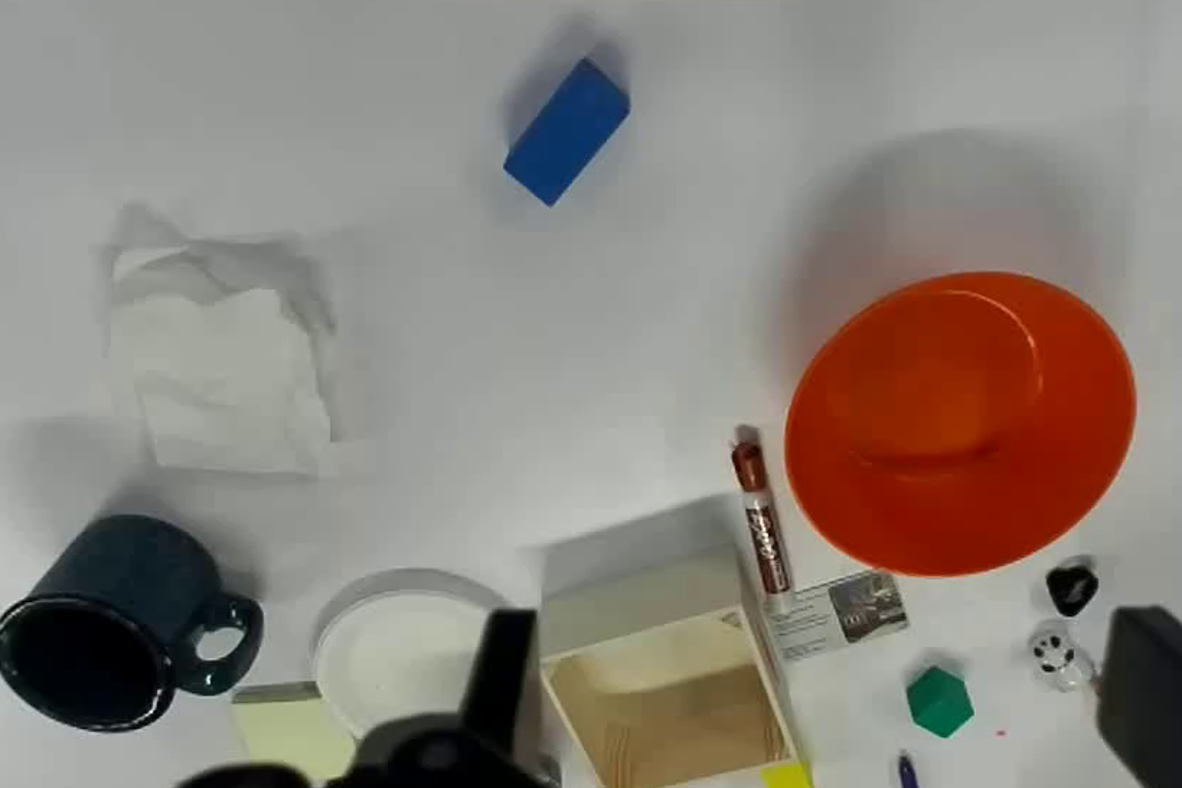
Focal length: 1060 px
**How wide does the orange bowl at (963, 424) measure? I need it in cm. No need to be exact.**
Around 18 cm

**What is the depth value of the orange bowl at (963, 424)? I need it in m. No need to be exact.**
Around 0.60 m

